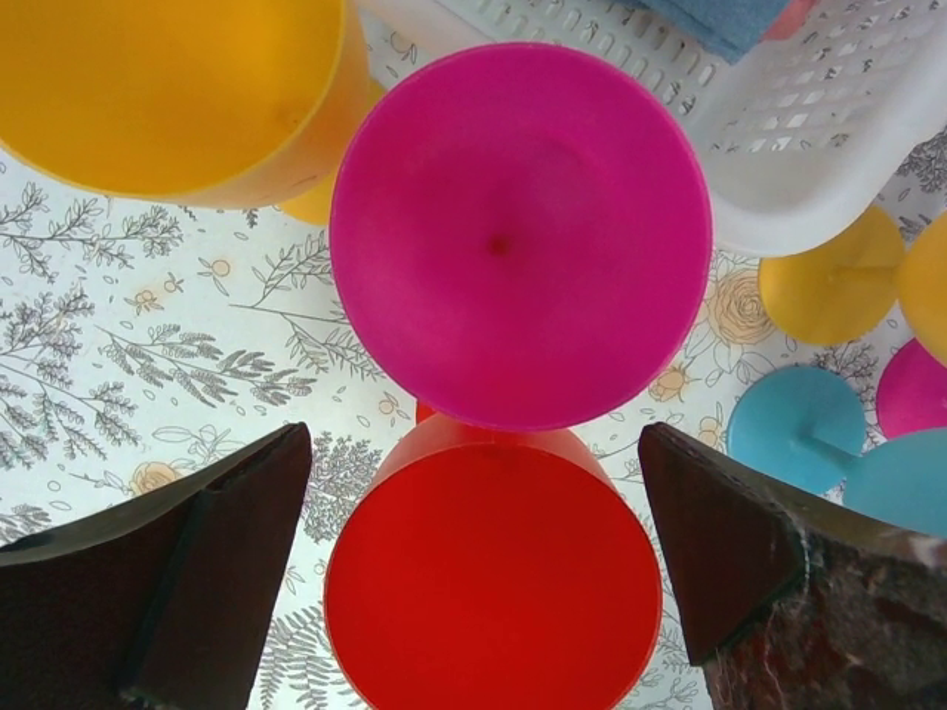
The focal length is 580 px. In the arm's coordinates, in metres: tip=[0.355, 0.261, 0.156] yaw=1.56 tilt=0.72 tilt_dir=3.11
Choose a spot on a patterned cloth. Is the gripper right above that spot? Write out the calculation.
Patterned cloth: pixel (169, 332)
Where the gripper would land: (476, 433)
Offset right in the image: about -0.155 m
Offset up in the image: about 0.012 m
Image right, in the arm's axes = (cos(yaw), sin(yaw)) = (cos(1.56), sin(1.56)) = (0.011, 1.000)
Image up, in the arm's axes = (-sin(yaw), cos(yaw)) = (-1.000, 0.011)
Move = offset right * image right + offset up * image up = -0.155 * (0.011, 1.000) + 0.012 * (-1.000, 0.011) = (-0.014, -0.155) m
New position = tip + move = (0.355, 0.261) + (-0.014, -0.155) = (0.341, 0.106) m
Length of the move = sqrt((-0.014)^2 + (-0.155)^2) = 0.156 m
Lined up (within 0.02 m)? 0.156 >= 0.02, so no
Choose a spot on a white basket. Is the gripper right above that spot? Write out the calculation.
White basket: pixel (801, 129)
Where the gripper would land: (476, 433)
Offset right in the image: about 0.120 m
Offset up in the image: about 0.092 m
Image right, in the arm's axes = (cos(yaw), sin(yaw)) = (cos(1.56), sin(1.56)) = (0.011, 1.000)
Image up, in the arm's axes = (-sin(yaw), cos(yaw)) = (-1.000, 0.011)
Move = offset right * image right + offset up * image up = 0.120 * (0.011, 1.000) + 0.092 * (-1.000, 0.011) = (-0.091, 0.121) m
New position = tip + move = (0.355, 0.261) + (-0.091, 0.121) = (0.264, 0.382) m
Length of the move = sqrt((-0.091)^2 + 0.121^2) = 0.151 m
Lined up (within 0.02 m)? 0.151 >= 0.02, so no
